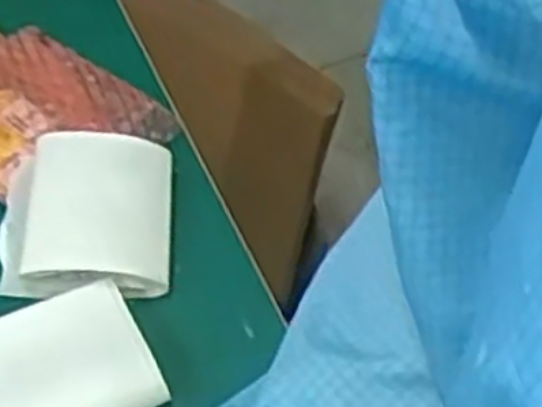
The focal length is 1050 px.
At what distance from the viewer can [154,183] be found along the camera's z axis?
732 millimetres

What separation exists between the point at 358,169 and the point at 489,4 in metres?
1.454

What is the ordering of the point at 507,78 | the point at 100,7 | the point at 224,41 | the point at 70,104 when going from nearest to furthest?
the point at 507,78 → the point at 70,104 → the point at 100,7 → the point at 224,41

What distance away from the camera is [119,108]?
79.7 cm

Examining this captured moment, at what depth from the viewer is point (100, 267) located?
2.240 ft

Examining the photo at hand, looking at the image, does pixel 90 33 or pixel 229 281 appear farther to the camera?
pixel 90 33

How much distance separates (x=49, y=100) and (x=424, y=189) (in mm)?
517

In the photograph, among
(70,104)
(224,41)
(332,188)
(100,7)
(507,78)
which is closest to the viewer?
(507,78)

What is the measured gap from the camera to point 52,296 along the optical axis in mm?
681

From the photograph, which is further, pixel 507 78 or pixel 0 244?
pixel 0 244

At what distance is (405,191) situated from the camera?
1.113 ft

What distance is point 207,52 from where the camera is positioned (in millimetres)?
1357

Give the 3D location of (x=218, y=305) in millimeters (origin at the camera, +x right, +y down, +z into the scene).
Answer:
(-35, 68, 691)

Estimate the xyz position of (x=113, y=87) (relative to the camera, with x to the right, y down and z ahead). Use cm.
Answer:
(-11.9, -8.7, 80.6)

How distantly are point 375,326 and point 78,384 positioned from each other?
30.1cm

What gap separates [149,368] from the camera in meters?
0.650

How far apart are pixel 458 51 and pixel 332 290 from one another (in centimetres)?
14.5

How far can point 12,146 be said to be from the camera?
767 millimetres

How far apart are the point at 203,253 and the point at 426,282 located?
381 millimetres

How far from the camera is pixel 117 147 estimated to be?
74.0 centimetres

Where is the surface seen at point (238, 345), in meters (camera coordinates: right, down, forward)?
(-0.020, 0.090, 0.663)

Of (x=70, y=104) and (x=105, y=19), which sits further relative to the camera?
(x=105, y=19)

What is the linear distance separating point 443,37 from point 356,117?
1.350 m
